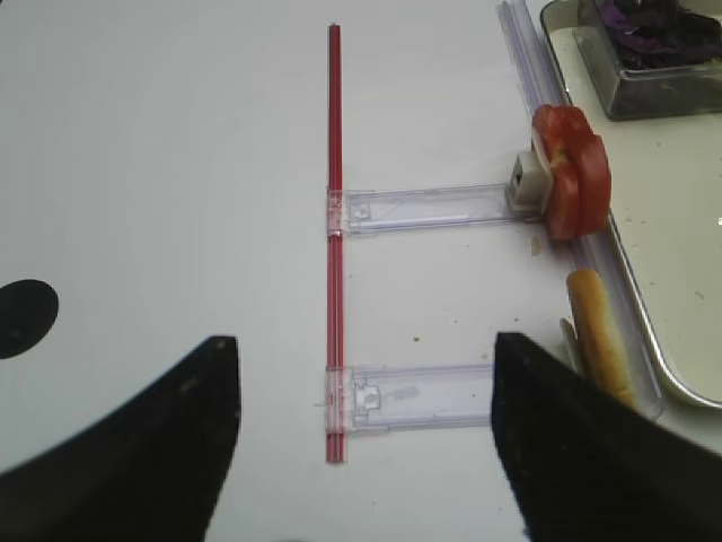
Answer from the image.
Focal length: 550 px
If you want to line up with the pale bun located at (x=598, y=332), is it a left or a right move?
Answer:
Looks like right.
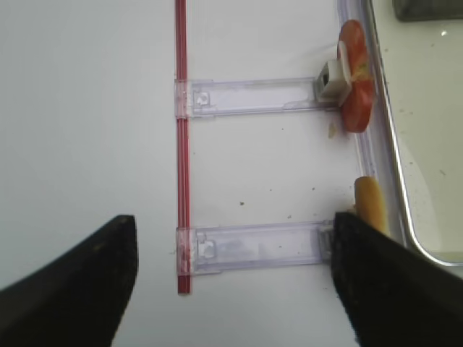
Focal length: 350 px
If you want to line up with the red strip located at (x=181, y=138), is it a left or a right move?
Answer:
Looks like left.
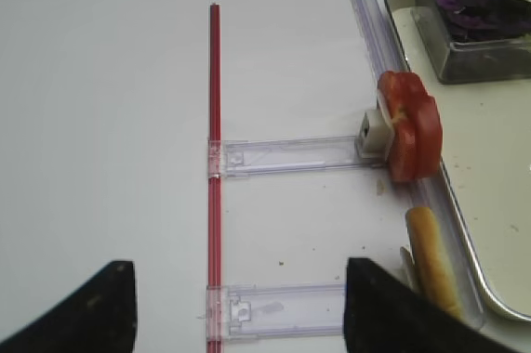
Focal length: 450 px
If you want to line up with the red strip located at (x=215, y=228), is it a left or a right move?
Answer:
Looks like left.
